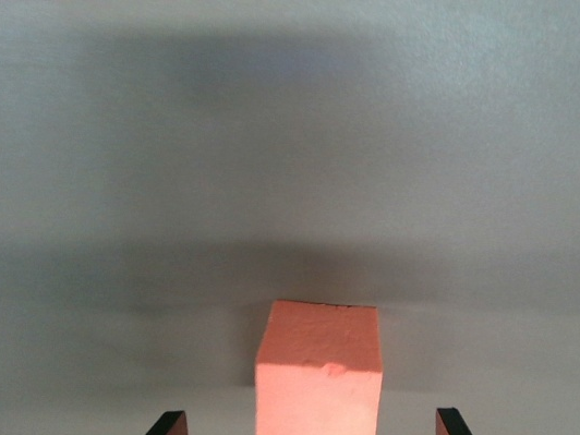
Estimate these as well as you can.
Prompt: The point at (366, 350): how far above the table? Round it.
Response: 4 centimeters

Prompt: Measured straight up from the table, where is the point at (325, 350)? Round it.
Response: 4 centimeters

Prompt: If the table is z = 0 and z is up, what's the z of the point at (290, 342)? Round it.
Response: 4 centimeters

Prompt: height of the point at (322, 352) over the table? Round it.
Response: 4 centimeters

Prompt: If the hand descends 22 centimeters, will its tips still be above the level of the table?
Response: nope

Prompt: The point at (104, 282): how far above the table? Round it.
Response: 0 centimeters

